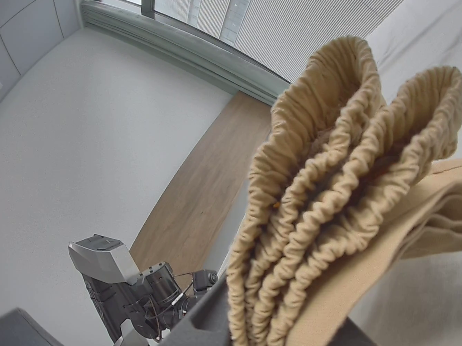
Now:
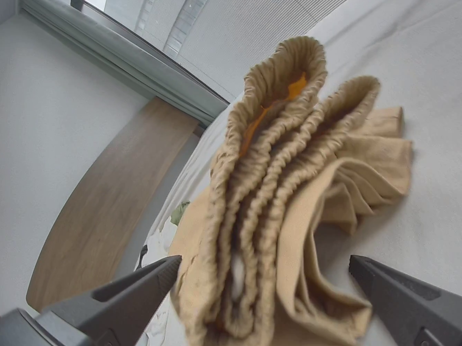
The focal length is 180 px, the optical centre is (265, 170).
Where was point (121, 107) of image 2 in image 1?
[210, 102]
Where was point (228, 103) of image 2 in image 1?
hidden
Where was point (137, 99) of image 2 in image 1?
[222, 94]
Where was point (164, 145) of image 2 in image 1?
[253, 132]
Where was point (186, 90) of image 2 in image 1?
[269, 84]
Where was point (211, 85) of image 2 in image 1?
[290, 78]
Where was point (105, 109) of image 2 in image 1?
[196, 104]
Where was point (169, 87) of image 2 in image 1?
[253, 81]
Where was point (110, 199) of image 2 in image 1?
[211, 178]
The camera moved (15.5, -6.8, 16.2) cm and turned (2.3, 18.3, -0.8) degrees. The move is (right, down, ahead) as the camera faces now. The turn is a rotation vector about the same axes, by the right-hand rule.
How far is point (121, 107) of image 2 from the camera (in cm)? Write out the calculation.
Match in image 1: (210, 102)
Lens distortion: too large to triangulate
Depth by eye ≈ 98.2 cm
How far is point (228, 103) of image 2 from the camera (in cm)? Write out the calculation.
Match in image 1: hidden, so can't triangulate
Depth by eye ≈ 119.2 cm
